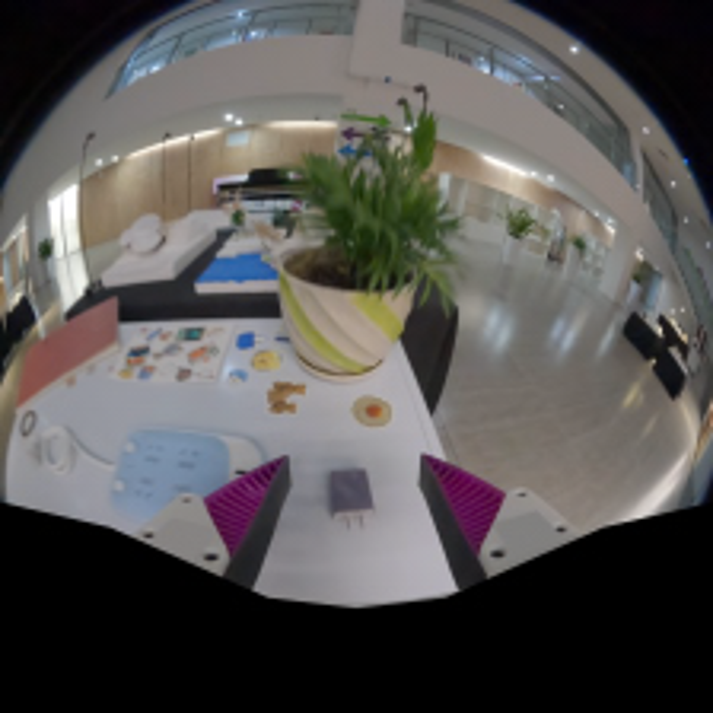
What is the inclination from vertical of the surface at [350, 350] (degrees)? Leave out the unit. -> 10
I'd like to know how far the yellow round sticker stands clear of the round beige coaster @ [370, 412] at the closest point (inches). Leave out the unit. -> 5.1
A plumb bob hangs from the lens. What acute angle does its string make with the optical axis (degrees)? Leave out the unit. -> 53
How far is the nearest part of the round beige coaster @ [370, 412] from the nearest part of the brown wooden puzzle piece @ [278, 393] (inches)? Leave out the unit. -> 2.8
